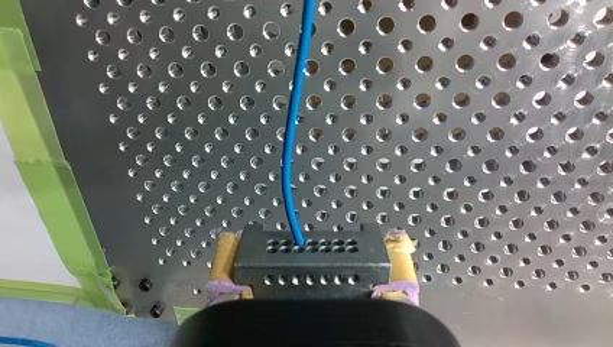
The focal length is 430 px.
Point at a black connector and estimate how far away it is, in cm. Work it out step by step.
Location: (311, 260)
Endpoints: (234, 263), (386, 260)
Size in pixels = √((386 − 234)² + (263 − 260)²) = 152 px
Actual size ≈ 3.8 cm
Distance = focal length × actual size / size in pixels = 430 × 3.8 / 152 = 10.8 cm
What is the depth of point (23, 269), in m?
0.383
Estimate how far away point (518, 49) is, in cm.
21.4
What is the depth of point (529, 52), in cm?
21.4
